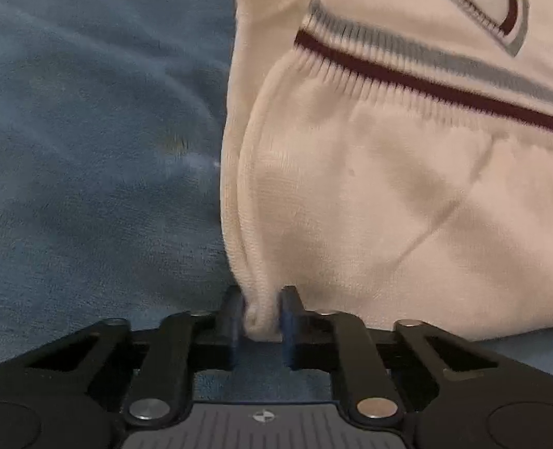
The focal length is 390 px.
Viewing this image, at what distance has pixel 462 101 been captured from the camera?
193 millimetres

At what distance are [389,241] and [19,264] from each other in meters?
0.14

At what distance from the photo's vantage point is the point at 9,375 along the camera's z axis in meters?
0.06

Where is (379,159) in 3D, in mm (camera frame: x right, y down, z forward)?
(48, -30, 172)

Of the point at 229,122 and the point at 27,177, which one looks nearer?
the point at 27,177

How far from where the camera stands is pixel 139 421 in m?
0.06

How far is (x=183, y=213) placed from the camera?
0.484ft

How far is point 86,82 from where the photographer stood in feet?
0.47

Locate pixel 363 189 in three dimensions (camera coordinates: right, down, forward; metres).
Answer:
(0.038, -0.015, 0.166)

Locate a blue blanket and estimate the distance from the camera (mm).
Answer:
(31, 103), 128 mm

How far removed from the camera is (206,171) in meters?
0.16

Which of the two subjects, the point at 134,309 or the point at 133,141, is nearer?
the point at 134,309

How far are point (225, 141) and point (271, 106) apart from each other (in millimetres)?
27

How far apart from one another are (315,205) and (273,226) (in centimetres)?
2.0

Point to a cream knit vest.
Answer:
[420,166]

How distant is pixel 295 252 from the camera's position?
0.492 feet

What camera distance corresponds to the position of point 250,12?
6.95 inches

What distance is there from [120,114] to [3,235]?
0.07 meters
